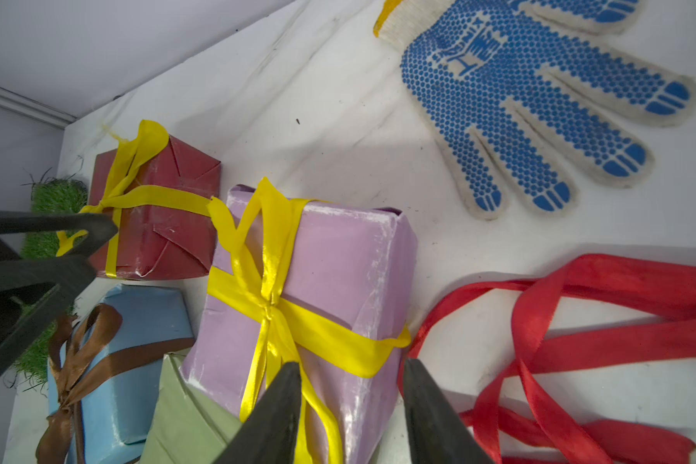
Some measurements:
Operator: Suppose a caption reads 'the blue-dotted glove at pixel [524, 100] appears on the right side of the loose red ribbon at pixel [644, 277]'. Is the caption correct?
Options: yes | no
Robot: no
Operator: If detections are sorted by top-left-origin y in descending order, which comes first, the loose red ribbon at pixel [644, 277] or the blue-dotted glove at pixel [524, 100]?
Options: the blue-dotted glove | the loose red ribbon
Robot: the loose red ribbon
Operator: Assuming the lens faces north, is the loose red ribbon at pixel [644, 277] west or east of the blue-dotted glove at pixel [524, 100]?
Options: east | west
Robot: east
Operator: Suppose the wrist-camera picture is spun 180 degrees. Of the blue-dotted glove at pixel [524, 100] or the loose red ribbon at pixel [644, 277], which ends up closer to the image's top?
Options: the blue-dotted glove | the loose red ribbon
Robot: the loose red ribbon
